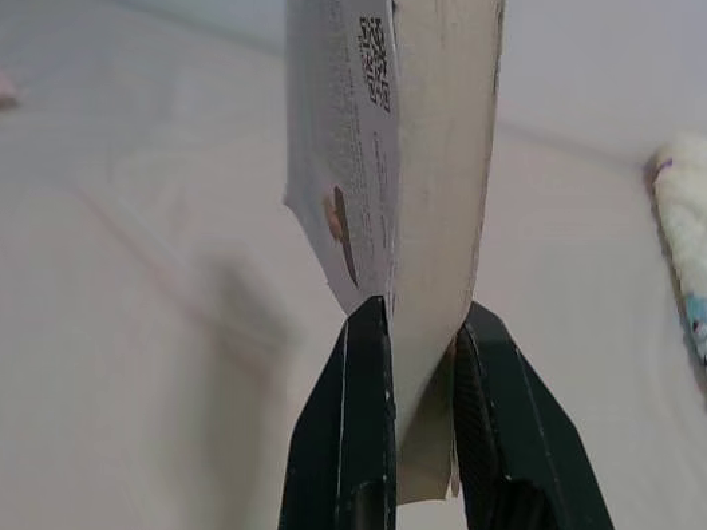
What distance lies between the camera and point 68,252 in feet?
1.806

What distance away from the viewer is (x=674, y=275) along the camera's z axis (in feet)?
2.228

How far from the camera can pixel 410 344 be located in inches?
3.41

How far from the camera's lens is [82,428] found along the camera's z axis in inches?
16.42

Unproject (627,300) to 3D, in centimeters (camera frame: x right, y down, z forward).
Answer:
(32.2, 4.1, 63.2)

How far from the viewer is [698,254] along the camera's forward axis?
655mm

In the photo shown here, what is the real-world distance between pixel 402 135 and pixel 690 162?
911 millimetres

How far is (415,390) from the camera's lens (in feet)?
0.296

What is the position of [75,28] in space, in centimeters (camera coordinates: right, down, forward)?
(-47.6, -40.6, 93.6)

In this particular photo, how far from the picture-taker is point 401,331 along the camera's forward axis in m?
0.085

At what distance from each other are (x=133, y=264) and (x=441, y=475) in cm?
50.9

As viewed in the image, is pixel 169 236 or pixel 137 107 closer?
pixel 169 236

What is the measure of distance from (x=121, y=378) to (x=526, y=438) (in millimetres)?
442

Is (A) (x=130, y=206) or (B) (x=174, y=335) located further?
(A) (x=130, y=206)

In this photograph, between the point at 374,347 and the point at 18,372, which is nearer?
the point at 374,347

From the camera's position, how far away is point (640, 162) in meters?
0.893

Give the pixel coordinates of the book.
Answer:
(398, 155)

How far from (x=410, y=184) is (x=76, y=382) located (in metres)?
0.445
